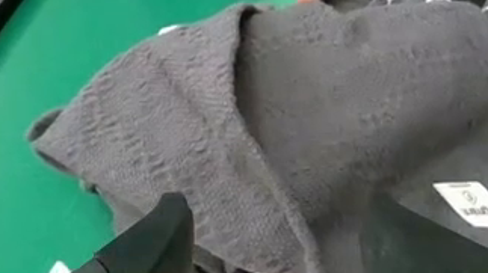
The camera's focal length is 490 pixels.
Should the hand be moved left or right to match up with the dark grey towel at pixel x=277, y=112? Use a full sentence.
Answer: The dark grey towel at pixel x=277, y=112 is positioned to the gripper's right.
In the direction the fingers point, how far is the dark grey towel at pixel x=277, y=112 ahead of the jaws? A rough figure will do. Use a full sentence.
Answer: Measured along the approach axis, the fingertips are short of the dark grey towel at pixel x=277, y=112 by 5 inches.
